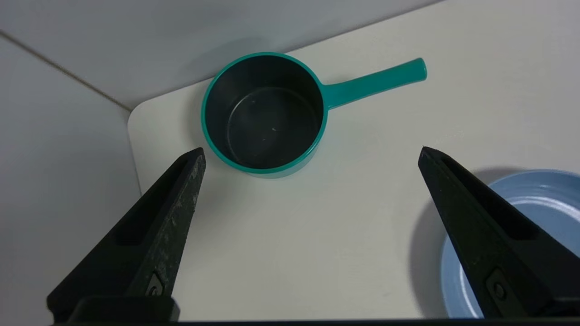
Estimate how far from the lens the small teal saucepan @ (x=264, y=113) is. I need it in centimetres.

~33.4 cm

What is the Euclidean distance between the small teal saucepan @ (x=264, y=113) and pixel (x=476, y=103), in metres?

~0.235 m

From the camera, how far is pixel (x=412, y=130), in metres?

~0.318 m

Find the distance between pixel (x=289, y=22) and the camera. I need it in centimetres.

~30.1 cm

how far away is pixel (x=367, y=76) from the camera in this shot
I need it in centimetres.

~26.8 cm

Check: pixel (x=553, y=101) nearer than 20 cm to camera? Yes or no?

no

